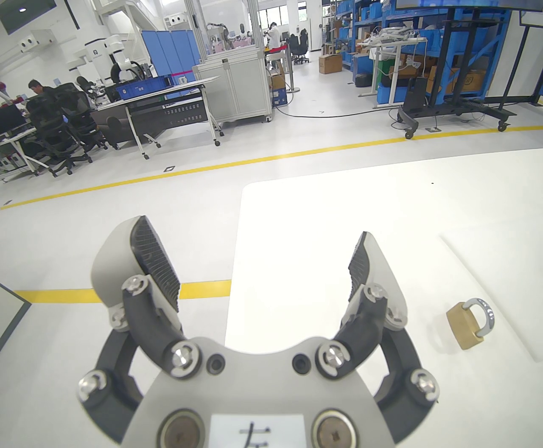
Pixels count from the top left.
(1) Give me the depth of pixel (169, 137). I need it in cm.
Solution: 327.5 cm
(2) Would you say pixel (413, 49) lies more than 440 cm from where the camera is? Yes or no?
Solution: no
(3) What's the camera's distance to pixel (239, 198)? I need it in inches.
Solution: 68.6 in
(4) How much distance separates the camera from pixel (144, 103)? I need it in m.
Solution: 2.494 m
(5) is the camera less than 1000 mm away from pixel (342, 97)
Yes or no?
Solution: no
